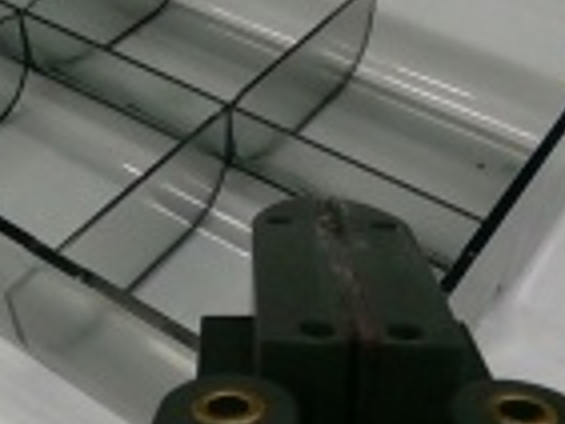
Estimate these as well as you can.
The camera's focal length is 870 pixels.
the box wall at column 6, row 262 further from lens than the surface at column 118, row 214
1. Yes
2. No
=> 2
